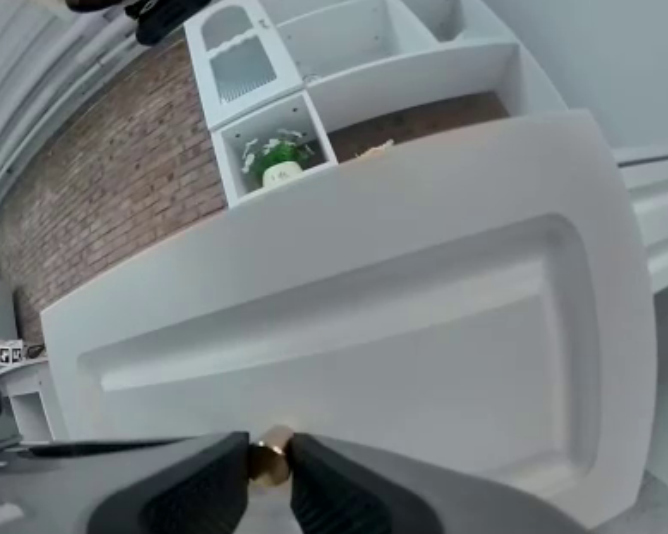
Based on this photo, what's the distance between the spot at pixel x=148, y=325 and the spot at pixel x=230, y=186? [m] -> The 3D distance between the spot at pixel x=148, y=325 and the spot at pixel x=230, y=186 comes to 0.616 meters.
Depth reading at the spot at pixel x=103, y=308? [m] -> Judging by eye, the spot at pixel x=103, y=308 is 0.109 meters from the camera.
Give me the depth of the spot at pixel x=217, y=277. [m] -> The spot at pixel x=217, y=277 sits 0.107 meters from the camera.
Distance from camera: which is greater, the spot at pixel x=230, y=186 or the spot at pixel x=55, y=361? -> Out of the spot at pixel x=230, y=186 and the spot at pixel x=55, y=361, the one further from the camera is the spot at pixel x=230, y=186.
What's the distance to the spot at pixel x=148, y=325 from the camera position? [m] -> Along the camera's viewing axis, the spot at pixel x=148, y=325 is 0.107 meters out.
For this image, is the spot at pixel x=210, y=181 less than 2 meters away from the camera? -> Yes.
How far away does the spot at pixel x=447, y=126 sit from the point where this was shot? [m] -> The spot at pixel x=447, y=126 appears at a camera distance of 0.935 meters.
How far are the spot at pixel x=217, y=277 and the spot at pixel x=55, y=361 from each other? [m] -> Straight-line distance, the spot at pixel x=217, y=277 to the spot at pixel x=55, y=361: 0.152 meters.
